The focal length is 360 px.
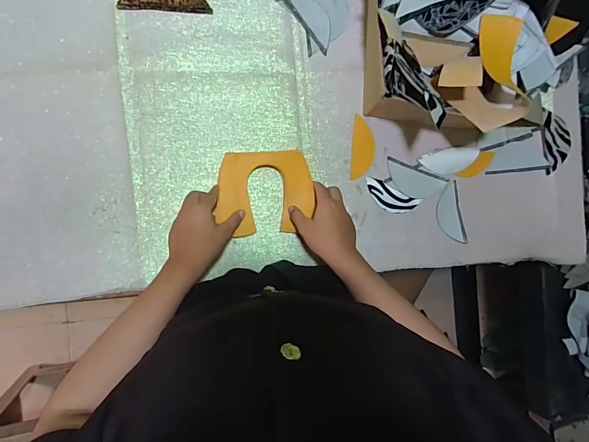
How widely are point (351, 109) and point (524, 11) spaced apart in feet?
0.84

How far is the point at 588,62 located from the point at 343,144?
0.56m

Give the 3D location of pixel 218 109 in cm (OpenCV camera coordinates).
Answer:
(-11.6, -17.2, 55.7)

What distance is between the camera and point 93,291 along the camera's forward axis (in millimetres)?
519

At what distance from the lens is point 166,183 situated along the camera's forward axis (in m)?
0.55

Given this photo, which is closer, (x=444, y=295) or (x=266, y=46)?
(x=266, y=46)

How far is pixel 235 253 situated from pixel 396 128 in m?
0.33

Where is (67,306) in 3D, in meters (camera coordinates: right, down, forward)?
(-0.751, 0.284, 1.199)

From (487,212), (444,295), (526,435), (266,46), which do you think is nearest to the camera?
(526,435)

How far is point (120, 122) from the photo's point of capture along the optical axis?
21.01 inches

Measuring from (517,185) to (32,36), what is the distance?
0.80m

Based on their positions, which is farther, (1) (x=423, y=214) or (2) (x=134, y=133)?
(1) (x=423, y=214)

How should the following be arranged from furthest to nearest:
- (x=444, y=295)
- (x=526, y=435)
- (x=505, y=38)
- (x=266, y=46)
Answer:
(x=444, y=295) > (x=266, y=46) > (x=505, y=38) > (x=526, y=435)

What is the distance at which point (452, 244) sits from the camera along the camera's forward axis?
0.62 metres

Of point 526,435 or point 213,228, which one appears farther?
point 213,228

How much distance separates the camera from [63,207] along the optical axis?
0.52m

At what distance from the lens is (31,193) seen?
0.52 meters

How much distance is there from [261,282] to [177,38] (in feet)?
1.26

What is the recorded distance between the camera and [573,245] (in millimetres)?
648

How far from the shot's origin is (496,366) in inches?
44.74

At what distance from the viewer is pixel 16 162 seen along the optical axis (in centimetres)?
51.5

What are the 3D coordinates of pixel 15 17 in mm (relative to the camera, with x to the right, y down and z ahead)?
(-390, -284, 509)

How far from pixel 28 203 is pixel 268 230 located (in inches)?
13.60
